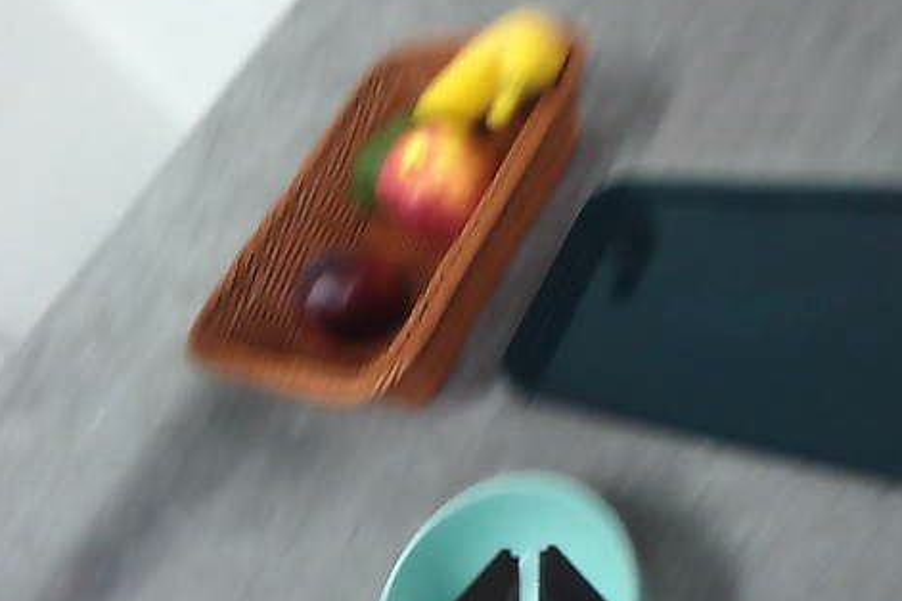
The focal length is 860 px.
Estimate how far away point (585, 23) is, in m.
0.655
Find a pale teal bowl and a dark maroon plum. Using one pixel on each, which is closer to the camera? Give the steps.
Pale teal bowl: pixel (519, 511), depth ≈ 38.8 cm
Dark maroon plum: pixel (353, 295), depth ≈ 52.1 cm
Comparison: 38.8 < 52.1
Answer: pale teal bowl
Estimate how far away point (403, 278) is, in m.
0.557
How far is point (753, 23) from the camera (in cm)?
56.2
